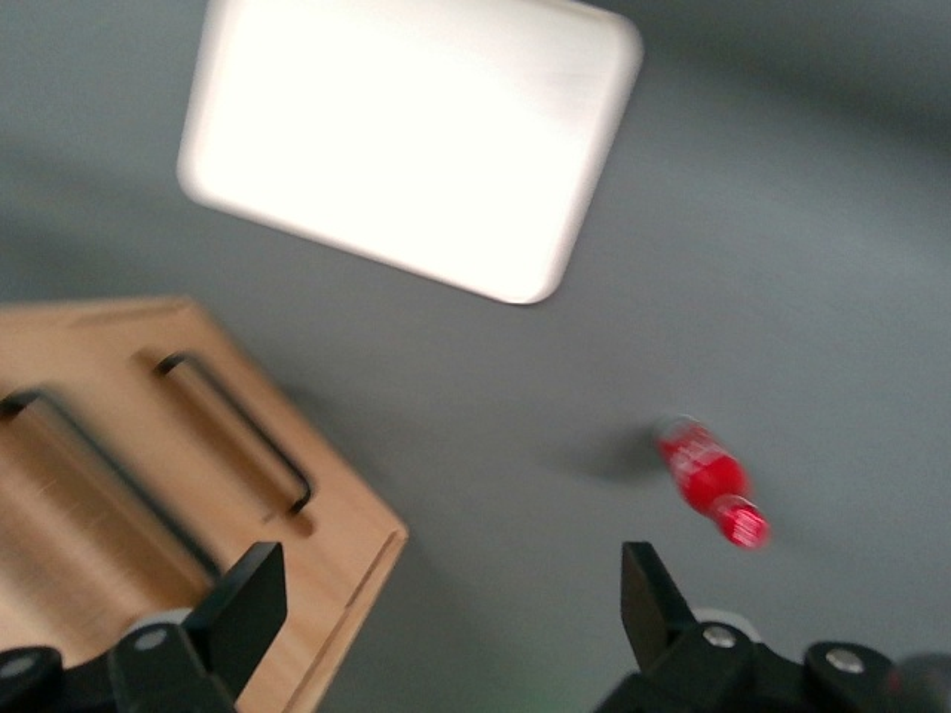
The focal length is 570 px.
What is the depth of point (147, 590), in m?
0.331
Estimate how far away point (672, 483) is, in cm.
56.7
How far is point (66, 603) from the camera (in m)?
0.298
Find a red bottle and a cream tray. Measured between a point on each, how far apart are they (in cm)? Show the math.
Red bottle: at (712, 482), depth ≈ 44.3 cm
Cream tray: at (409, 134), depth ≈ 54.0 cm
Offset across the image ≈ 39.5 cm
Depth offset = 54.0 - 44.3 = 9.7 cm
Total distance = √(offset across the image² + depth offset²) = √(39.5² + 9.7²) = 40.7 cm
